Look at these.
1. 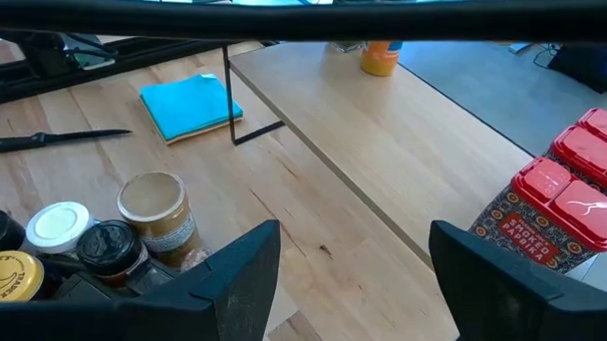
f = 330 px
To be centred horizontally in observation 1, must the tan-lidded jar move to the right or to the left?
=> right
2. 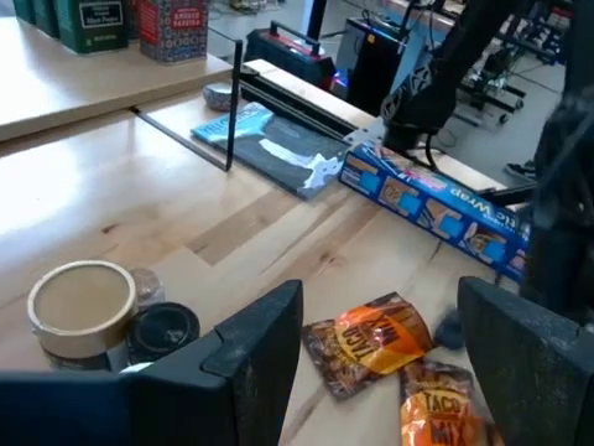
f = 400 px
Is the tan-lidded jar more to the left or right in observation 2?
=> left
